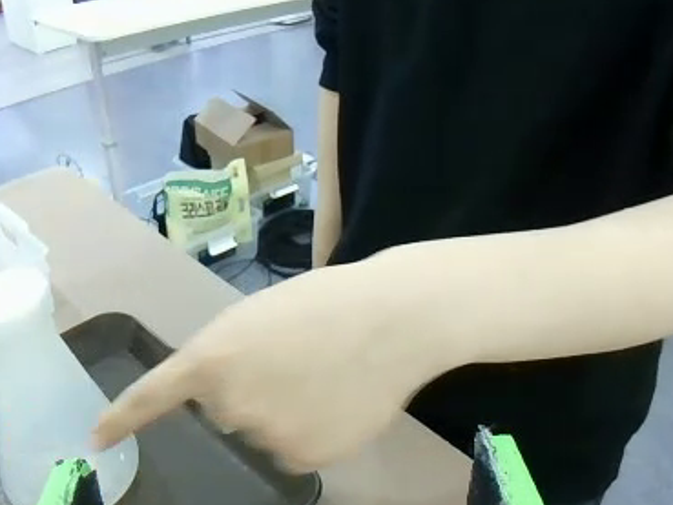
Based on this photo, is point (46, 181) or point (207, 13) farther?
point (207, 13)

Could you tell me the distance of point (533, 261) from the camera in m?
0.275

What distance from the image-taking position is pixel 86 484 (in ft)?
0.396

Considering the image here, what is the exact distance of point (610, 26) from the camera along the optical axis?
339 millimetres

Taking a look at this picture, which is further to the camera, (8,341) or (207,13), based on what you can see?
(207,13)

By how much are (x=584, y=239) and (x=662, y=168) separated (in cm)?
13.3

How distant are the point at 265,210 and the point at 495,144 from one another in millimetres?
2014

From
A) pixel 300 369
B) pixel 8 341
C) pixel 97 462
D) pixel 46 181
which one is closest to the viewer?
pixel 300 369

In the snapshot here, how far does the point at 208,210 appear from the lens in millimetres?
2087

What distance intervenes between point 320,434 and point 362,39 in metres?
0.300

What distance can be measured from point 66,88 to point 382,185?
13.524 feet

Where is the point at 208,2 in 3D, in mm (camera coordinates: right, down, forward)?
(-380, -781, 1932)

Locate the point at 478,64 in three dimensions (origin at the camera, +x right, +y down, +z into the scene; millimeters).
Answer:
(90, -117, 397)

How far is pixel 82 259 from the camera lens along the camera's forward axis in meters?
0.691

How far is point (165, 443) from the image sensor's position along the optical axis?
18.64 inches

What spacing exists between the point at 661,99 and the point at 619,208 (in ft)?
0.250

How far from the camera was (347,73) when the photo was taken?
48.5 centimetres

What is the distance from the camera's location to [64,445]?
0.377 metres

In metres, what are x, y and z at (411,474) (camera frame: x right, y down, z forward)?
(0.056, 0.159, 0.458)

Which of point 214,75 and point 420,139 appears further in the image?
point 214,75

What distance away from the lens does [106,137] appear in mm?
2005

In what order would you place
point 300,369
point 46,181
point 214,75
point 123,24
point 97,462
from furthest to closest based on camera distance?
point 214,75, point 123,24, point 46,181, point 97,462, point 300,369

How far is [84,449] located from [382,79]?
0.321m
